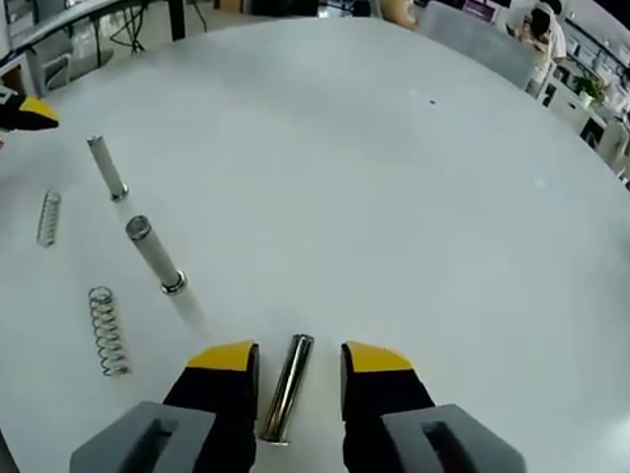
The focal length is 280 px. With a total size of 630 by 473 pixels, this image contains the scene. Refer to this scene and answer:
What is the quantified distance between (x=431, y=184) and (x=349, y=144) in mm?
84

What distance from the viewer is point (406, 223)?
0.199 metres

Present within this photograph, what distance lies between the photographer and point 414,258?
0.594ft

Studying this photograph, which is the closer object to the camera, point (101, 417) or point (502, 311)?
point (101, 417)

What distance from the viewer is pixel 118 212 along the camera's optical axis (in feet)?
0.550

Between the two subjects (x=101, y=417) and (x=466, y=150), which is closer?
(x=101, y=417)

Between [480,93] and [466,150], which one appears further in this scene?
[480,93]

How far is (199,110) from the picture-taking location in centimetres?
25.6

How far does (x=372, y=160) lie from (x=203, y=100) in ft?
0.655

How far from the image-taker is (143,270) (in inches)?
5.78

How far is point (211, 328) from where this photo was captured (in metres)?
0.136

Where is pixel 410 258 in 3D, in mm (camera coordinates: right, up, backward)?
(65, -15, -181)

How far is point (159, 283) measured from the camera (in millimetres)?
145

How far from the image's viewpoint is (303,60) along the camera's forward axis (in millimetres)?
373

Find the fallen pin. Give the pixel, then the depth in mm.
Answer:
[286, 391], 117 mm

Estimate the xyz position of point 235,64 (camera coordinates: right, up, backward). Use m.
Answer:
(-0.114, 0.254, -0.343)

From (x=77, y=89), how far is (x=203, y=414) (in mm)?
523

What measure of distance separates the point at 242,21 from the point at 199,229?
14.356 feet
